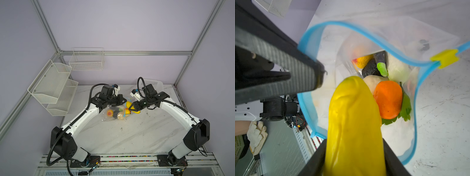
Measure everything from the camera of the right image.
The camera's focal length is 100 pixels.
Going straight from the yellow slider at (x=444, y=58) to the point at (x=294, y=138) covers 58.7 centimeters.
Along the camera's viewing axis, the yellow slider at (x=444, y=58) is 7.3 centimeters out.
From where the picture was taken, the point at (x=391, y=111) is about 16.4 centimeters away.
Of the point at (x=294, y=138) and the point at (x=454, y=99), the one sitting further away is the point at (x=294, y=138).
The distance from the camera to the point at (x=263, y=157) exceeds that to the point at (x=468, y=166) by 42.8 centimeters.
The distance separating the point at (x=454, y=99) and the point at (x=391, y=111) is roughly 16.0 centimeters.
